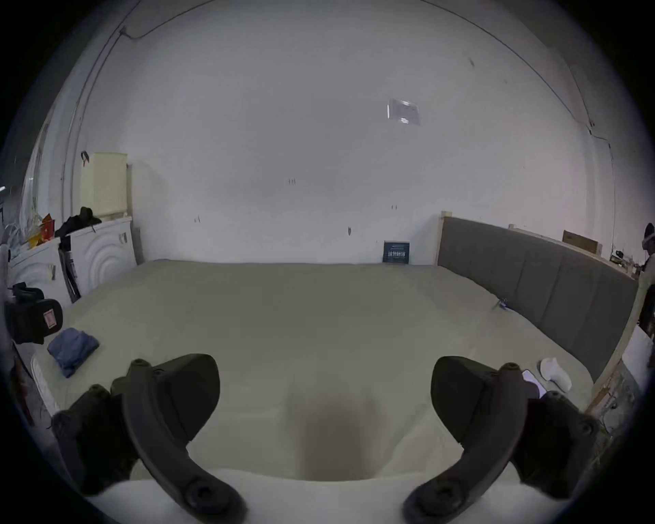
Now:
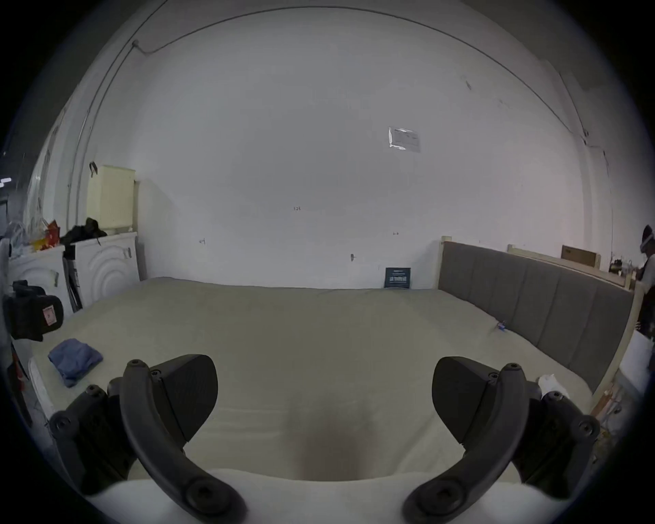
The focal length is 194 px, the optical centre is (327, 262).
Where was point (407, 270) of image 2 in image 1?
[406, 245]
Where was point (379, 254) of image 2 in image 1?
[377, 228]
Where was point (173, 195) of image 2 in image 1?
[166, 176]
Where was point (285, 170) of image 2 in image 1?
[279, 143]
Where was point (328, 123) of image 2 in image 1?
[323, 96]
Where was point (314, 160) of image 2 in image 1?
[309, 133]
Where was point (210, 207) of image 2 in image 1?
[204, 185]
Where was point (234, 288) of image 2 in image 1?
[230, 265]
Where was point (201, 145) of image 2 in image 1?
[193, 124]
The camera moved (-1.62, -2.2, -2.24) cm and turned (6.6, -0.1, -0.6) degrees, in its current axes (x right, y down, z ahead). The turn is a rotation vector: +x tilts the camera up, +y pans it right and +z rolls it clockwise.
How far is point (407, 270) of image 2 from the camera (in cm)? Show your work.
In image 1: (406, 245)
Lens distortion: small
With the camera's turn undone = (406, 245) rotated by (-6.6, 0.1, 0.6) degrees = (406, 268)
Disparity in y = 268 - 270 = -2 px, too small to triangulate
Estimated depth ≈ 121.7 cm
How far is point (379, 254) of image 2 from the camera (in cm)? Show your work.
In image 1: (377, 228)
Lens distortion: small
With the camera's turn undone = (377, 228) rotated by (-6.6, 0.1, 0.6) degrees = (377, 251)
Disparity in y = 251 - 254 = -3 px, too small to triangulate
Estimated depth ≈ 119.0 cm
